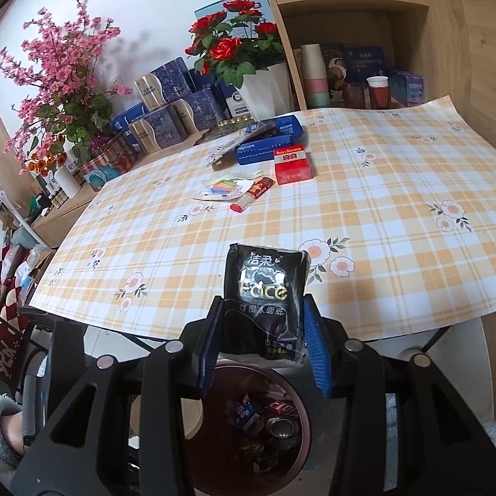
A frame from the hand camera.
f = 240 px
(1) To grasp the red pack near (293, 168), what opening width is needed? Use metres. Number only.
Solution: 0.055
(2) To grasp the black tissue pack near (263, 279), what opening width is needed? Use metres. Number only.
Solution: 0.040
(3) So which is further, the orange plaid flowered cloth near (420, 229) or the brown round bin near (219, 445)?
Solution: brown round bin
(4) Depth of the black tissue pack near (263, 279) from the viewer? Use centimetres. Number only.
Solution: 12.3
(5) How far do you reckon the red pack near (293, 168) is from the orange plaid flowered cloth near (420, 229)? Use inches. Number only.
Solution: 8.4
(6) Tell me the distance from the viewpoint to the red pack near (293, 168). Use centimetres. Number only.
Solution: 36.1
